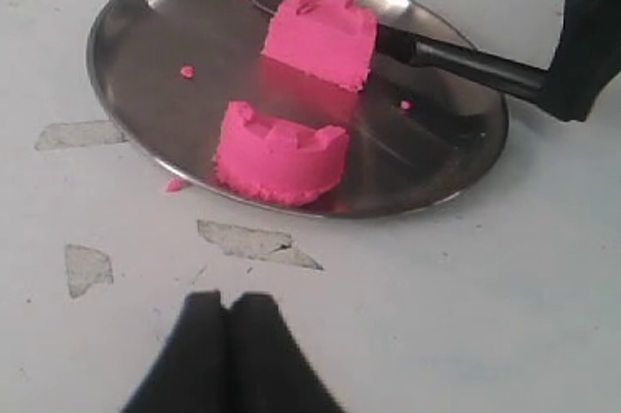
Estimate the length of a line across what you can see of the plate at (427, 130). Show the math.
Physical size ≈ 25.5 cm
Edge pixels: (89, 36), (505, 140)
Size in pixels = √((505 - 89)² + (140 - 36)²) = 429 px
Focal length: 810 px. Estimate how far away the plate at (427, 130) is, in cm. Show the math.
Distance from the camera = focal length · physical size / size in pixels = 810 · 25.5 / 429 = 48.1 cm
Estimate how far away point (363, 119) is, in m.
0.49
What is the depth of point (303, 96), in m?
0.50
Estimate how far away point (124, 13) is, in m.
0.53
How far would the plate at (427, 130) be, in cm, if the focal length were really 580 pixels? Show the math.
Distance from the camera = focal length · physical size / size in pixels = 580 · 25.5 / 429 = 34.5 cm
